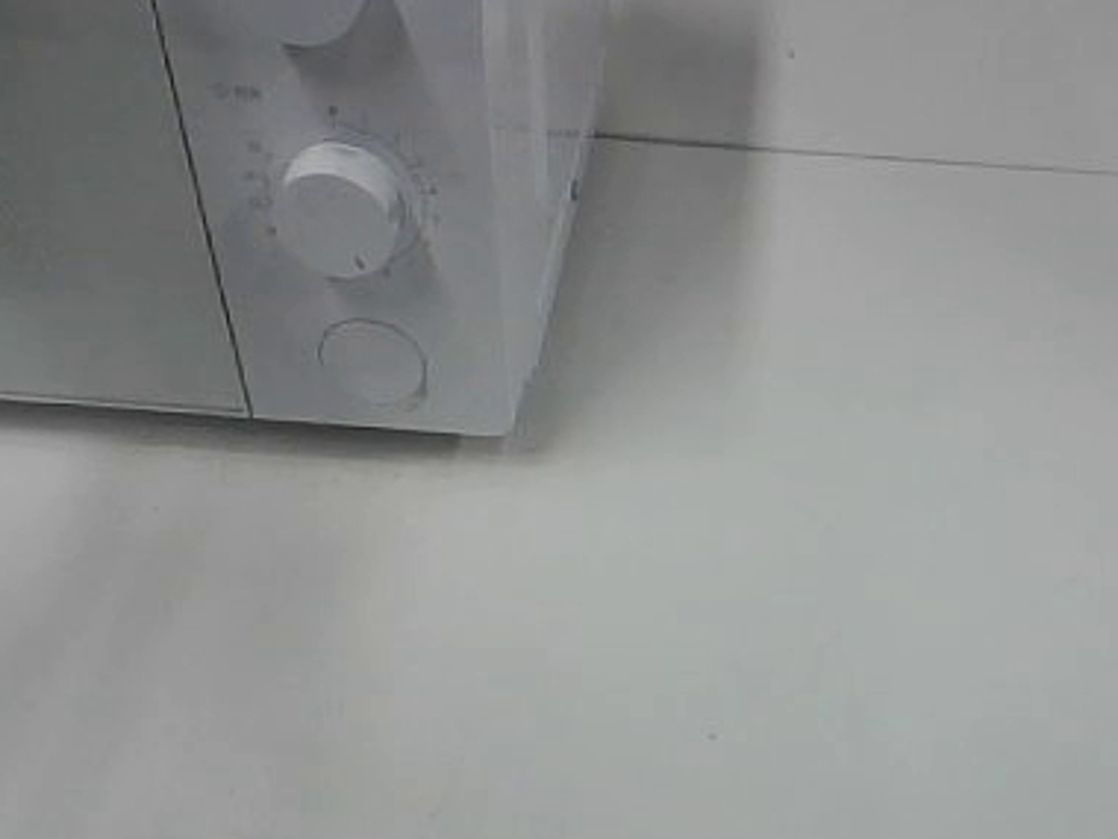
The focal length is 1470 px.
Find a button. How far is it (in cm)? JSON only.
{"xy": [369, 357], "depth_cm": 49.6}
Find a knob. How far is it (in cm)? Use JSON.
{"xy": [339, 210], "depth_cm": 44.0}
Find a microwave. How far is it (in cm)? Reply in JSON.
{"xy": [22, 234], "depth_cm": 47.0}
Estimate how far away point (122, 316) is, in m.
0.49
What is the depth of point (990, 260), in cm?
63.1
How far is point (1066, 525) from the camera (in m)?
0.52
